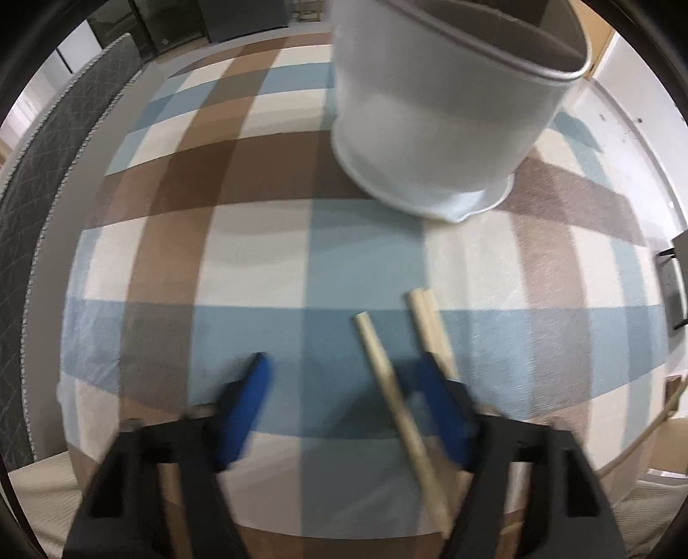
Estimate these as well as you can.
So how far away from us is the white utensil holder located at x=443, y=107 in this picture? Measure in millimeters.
68 mm
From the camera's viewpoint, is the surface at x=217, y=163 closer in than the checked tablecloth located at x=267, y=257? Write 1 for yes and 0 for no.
0
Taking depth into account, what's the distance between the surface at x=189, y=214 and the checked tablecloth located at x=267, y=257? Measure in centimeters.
7.0 cm
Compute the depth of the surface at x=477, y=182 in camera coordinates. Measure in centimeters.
10.6 cm
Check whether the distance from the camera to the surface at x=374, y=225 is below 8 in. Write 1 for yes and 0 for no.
1
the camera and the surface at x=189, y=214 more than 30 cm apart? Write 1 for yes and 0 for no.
0
